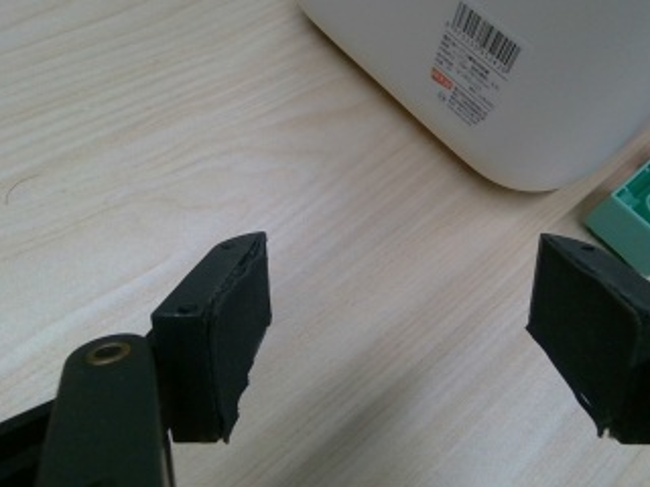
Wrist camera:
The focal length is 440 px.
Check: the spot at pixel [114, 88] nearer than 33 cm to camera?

yes

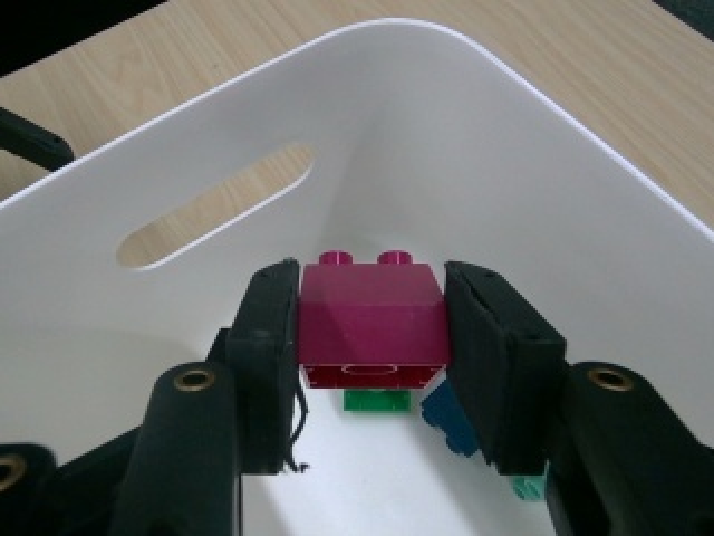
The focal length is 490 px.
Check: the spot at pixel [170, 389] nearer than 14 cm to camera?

yes

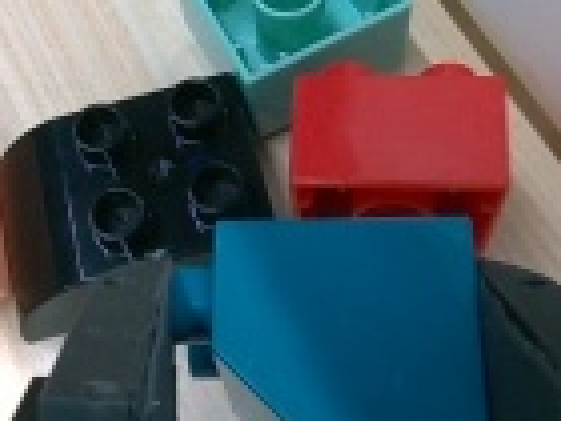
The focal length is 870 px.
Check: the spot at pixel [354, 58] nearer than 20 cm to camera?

yes

